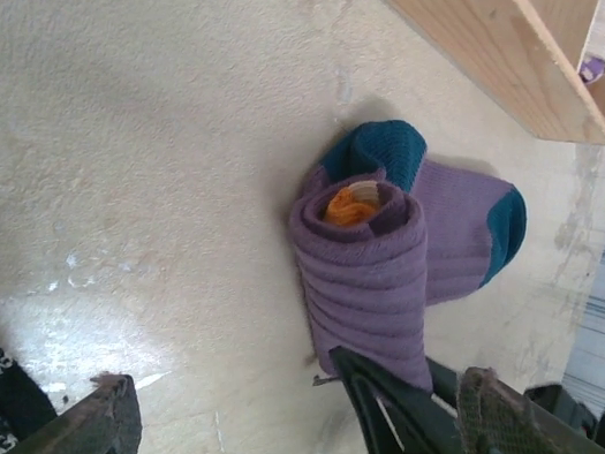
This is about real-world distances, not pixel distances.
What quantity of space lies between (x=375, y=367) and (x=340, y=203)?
66mm

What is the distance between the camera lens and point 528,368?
1.539 ft

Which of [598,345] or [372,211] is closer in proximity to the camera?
[372,211]

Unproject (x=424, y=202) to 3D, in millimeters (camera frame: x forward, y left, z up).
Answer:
(232, -62, 13)

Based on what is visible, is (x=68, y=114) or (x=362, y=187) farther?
(x=362, y=187)

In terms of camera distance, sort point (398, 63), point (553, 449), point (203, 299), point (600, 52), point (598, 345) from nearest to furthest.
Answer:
point (553, 449) < point (203, 299) < point (398, 63) < point (600, 52) < point (598, 345)

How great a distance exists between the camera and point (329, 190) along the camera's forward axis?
0.170 meters

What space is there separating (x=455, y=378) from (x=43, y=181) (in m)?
0.163

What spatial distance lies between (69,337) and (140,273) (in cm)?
2.6

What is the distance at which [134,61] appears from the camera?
12.1cm

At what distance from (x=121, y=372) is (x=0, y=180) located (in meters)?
0.068

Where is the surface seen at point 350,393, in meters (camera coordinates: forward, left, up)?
(0.192, -0.021, -0.072)

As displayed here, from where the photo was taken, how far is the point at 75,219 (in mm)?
119

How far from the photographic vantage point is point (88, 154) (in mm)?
118

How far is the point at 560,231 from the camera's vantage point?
1.418ft

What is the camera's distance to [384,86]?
19.8cm

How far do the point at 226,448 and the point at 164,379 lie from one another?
2.00 inches

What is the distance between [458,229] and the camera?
10.21 inches

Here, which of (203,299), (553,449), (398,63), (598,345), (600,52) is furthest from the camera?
(598,345)

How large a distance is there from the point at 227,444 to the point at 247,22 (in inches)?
6.25

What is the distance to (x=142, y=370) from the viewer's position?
14.4 centimetres

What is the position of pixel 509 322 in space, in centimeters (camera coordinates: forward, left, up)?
(38.9, -18.0, -8.2)

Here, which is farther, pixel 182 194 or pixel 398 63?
pixel 398 63
